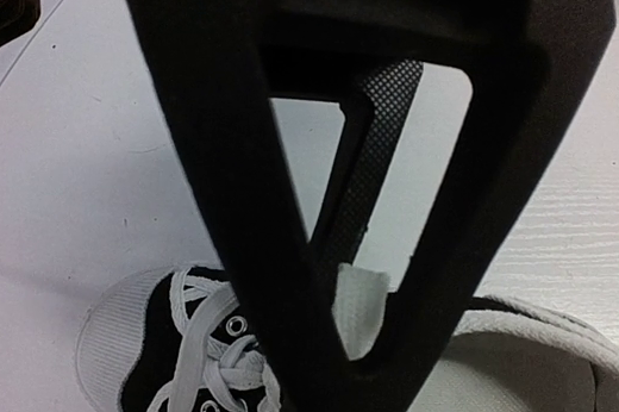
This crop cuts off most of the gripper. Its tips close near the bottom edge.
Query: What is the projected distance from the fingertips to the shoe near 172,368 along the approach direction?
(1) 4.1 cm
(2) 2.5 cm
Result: 1
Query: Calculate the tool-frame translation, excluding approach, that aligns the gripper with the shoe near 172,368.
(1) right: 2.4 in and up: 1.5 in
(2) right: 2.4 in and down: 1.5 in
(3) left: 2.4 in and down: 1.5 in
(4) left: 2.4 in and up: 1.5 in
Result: 3
